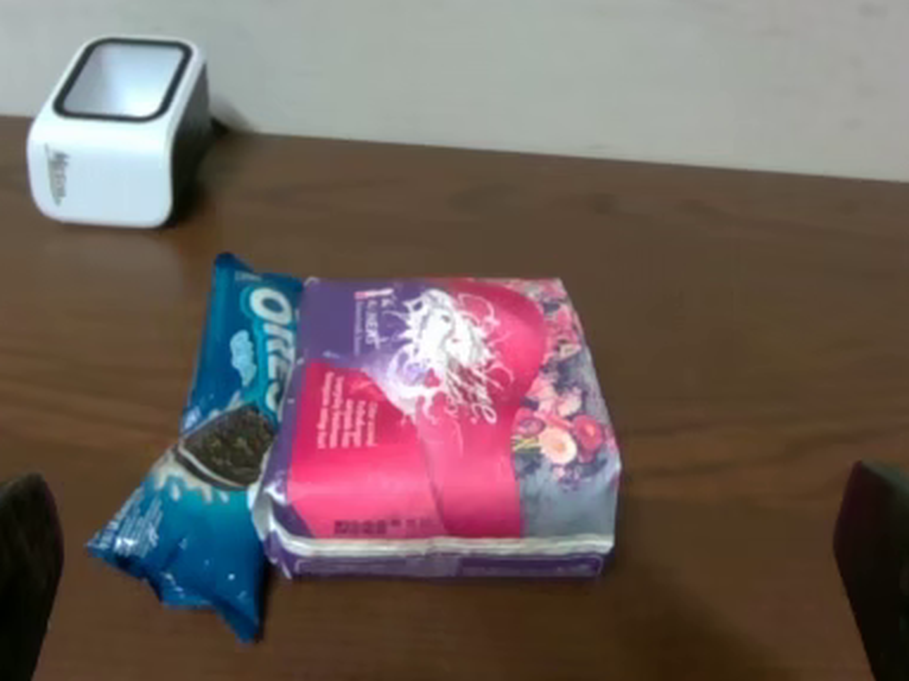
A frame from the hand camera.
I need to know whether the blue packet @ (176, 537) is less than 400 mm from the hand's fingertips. yep
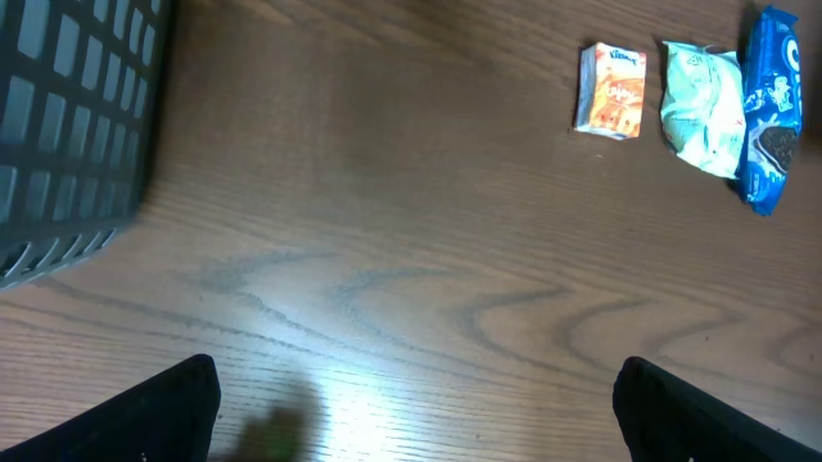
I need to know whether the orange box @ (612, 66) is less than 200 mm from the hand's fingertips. nope
